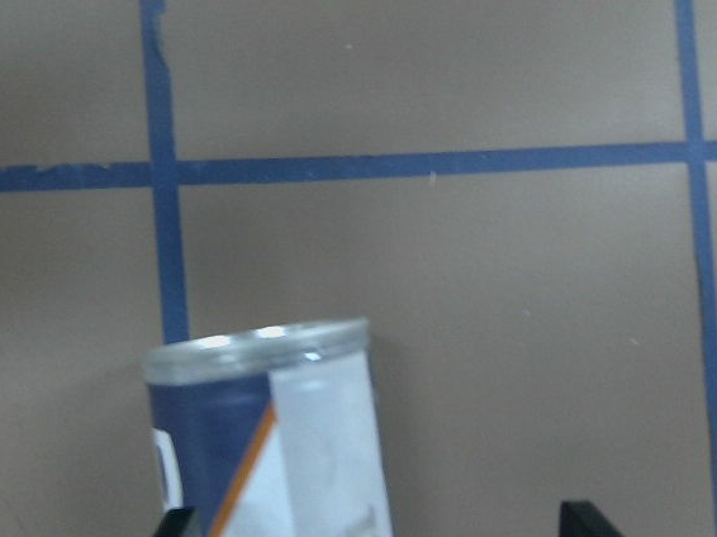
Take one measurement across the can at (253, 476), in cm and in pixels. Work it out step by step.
True size ≈ 6.8 cm
Endpoints: (163, 487), (381, 461)
Apparent size = sqrt((381 - 163)^2 + (487 - 461)^2) = 220 px
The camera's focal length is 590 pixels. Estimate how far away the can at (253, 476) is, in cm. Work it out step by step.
Distance from the camera = focal length * true size / apparent size = 590 * 6.8 / 220 = 18.2 cm
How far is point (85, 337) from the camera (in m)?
0.22
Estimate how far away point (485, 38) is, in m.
0.25
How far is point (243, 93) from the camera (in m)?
0.23
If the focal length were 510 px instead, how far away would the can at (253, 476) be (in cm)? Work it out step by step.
Distance from the camera = focal length * true size / apparent size = 510 * 6.8 / 220 = 15.8 cm
